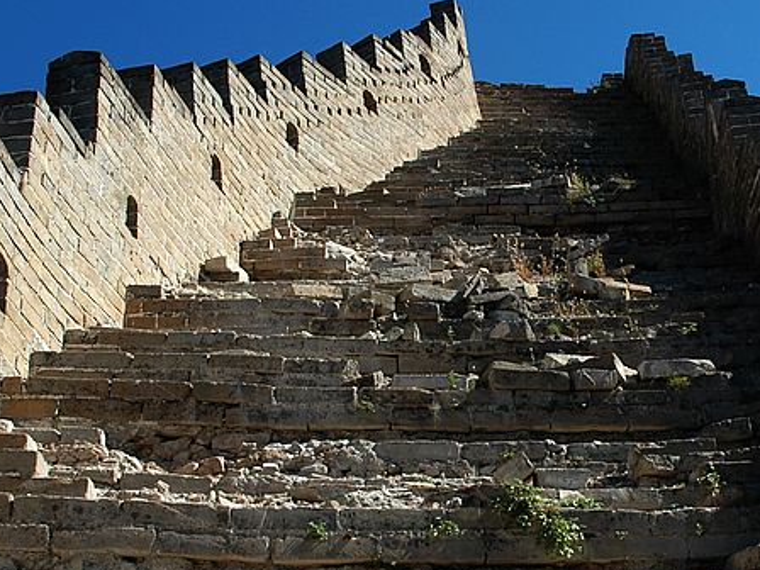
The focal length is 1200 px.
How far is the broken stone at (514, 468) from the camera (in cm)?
669.1
